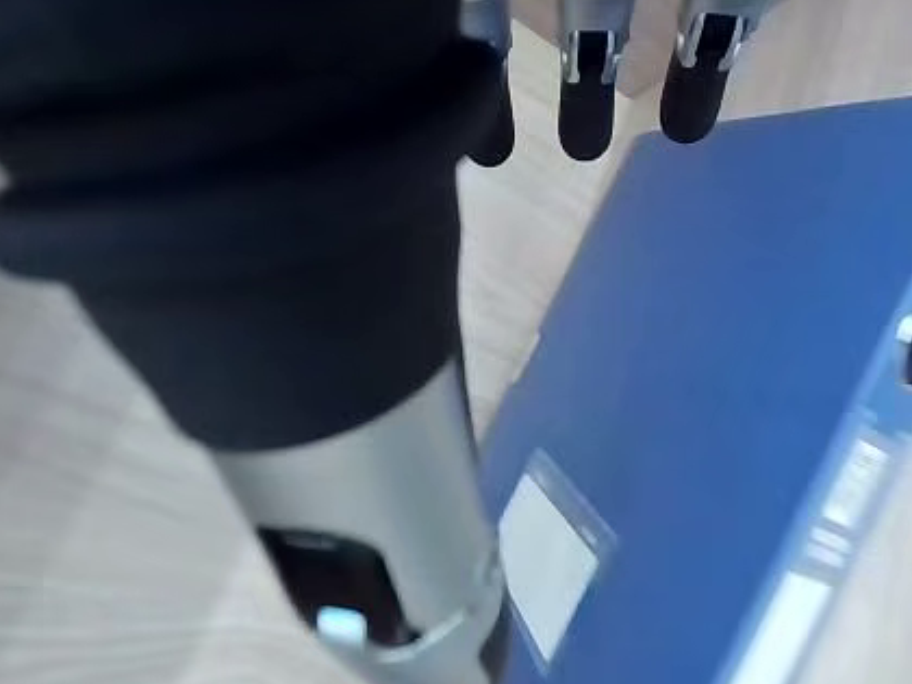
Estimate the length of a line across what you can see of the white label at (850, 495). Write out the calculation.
Real size: about 2.7 cm
Edges: (836, 525), (875, 447)
Size in pixels = sqrt((875 - 836)^2 + (525 - 447)^2) = 87 px
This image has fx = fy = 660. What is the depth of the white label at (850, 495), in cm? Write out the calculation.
Depth = focal length * real size / size in pixels = 660 * 2.7 / 87 = 20.5 cm
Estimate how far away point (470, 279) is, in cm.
46.6
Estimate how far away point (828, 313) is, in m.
0.233
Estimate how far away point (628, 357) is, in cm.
33.4
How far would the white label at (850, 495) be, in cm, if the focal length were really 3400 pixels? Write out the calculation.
Depth = focal length * real size / size in pixels = 3400 * 2.7 / 87 = 105.5 cm
